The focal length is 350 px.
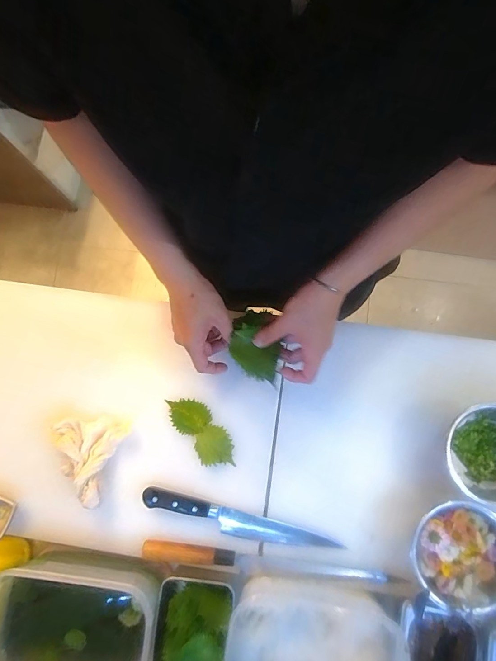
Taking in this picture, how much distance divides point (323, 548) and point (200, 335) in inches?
15.04

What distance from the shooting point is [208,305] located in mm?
495

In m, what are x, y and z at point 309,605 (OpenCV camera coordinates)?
(0.092, 0.406, 0.504)

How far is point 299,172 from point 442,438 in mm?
481

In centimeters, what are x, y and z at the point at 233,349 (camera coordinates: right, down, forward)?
(-2.1, 2.8, 52.4)

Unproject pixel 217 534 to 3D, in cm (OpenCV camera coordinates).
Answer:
(-4.8, 32.1, 54.7)

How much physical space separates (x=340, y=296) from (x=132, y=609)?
0.551m

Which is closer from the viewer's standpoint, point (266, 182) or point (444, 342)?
point (266, 182)

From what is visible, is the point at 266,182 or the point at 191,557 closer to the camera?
the point at 266,182

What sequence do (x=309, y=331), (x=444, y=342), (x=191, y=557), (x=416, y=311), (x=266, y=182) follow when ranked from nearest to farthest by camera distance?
(x=266, y=182), (x=309, y=331), (x=191, y=557), (x=444, y=342), (x=416, y=311)

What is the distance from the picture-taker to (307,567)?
533 mm

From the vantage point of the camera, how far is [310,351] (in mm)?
484

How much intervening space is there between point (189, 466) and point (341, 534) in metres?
0.264

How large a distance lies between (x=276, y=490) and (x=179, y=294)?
35.9 cm

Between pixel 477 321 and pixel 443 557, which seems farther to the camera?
pixel 477 321

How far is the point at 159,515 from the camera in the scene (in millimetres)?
548

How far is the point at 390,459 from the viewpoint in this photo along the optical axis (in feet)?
1.931

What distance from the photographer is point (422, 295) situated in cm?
172.9

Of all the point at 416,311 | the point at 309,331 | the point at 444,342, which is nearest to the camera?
the point at 309,331

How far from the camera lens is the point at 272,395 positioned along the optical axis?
59.2cm

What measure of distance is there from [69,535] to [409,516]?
540 mm

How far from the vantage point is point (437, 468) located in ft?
1.818

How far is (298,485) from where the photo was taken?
58.9 centimetres
